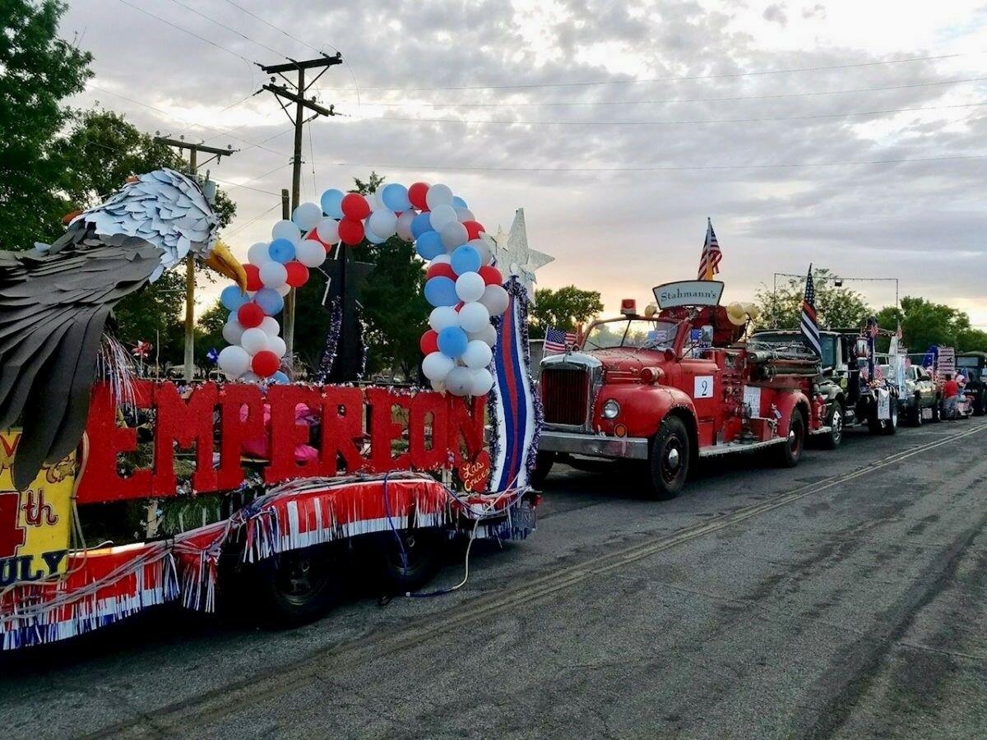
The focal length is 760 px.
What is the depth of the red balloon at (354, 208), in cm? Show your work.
Edge pixels: (341, 207), (370, 207)
Physical size ≈ 23.8 cm
Size in pixels = 370 − 341 = 29 px
Depth = focal length × physical size ÷ size in pixels = 760 × 23.8 ÷ 29 = 623.7 cm
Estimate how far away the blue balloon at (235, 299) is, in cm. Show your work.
Edge pixels: (225, 287), (246, 302)
Physical size ≈ 21.5 cm
Size in pixels = √((246 − 225)² + (302 − 287)²) = 26 px
Depth = focal length × physical size ÷ size in pixels = 760 × 21.5 ÷ 26 = 628.5 cm
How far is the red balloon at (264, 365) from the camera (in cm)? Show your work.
Edge pixels: (250, 363), (281, 363)
Physical size ≈ 23.6 cm
Size in pixels = 281 − 250 = 31 px
Depth = focal length × physical size ÷ size in pixels = 760 × 23.6 ÷ 31 = 578.6 cm
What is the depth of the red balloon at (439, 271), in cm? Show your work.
Edge pixels: (425, 275), (457, 276)
Physical size ≈ 24.0 cm
Size in pixels = √((457 − 425)² + (276 − 275)²) = 32 px
Depth = focal length × physical size ÷ size in pixels = 760 × 24.0 ÷ 32 = 570.0 cm
